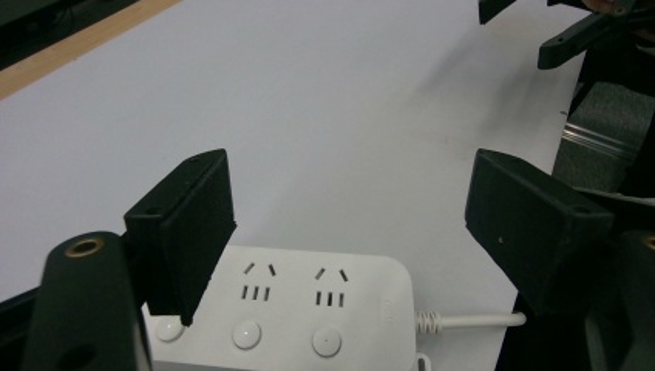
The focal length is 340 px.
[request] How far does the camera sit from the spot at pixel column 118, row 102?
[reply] approximately 34.4 centimetres
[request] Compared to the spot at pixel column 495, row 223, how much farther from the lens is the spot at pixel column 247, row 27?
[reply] approximately 33.2 centimetres
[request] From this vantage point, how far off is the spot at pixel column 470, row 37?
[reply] approximately 39.8 centimetres
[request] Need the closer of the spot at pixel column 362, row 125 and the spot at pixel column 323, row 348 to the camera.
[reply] the spot at pixel column 323, row 348
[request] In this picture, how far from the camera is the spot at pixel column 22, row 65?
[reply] approximately 39.9 centimetres
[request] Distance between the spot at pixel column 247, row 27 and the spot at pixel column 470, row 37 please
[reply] approximately 27.5 centimetres
